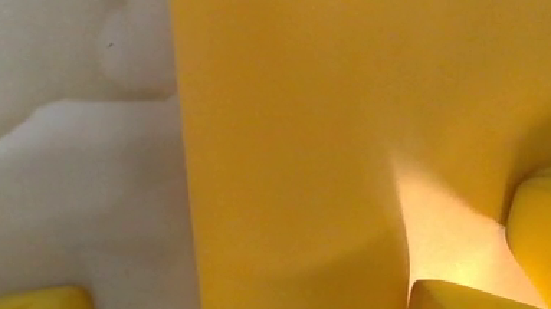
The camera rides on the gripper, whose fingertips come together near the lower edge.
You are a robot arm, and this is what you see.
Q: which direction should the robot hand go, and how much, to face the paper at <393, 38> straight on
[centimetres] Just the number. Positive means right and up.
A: [2.4, 4.1]
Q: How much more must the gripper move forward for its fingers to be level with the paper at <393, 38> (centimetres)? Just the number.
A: 1.8
